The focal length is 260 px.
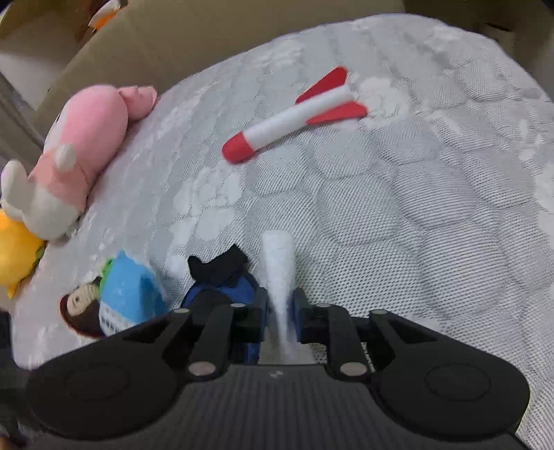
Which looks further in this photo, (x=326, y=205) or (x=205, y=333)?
(x=326, y=205)

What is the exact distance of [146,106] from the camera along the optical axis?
565 mm

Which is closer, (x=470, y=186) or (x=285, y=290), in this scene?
(x=285, y=290)

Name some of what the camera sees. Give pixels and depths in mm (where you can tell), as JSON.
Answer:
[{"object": "white wipe", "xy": [279, 273]}, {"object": "smooth red-and-white toy rocket", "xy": [294, 121], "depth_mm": 275}]

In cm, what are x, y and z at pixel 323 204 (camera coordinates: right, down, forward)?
(4.1, -2.9, 23.1)

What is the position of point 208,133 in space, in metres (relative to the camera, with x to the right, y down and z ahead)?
(-0.113, -0.165, 0.382)

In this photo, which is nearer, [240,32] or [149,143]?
[149,143]

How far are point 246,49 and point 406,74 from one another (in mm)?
496

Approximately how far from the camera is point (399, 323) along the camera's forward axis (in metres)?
0.079

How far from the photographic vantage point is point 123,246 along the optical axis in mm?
331

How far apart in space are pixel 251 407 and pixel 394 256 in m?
0.168

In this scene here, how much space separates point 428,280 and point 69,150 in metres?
0.582

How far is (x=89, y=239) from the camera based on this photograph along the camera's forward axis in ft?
1.288

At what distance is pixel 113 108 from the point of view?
1.488 feet

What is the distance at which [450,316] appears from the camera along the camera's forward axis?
14.5cm

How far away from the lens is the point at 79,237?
41.7 centimetres

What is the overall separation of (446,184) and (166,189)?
0.353 meters

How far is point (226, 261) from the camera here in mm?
201
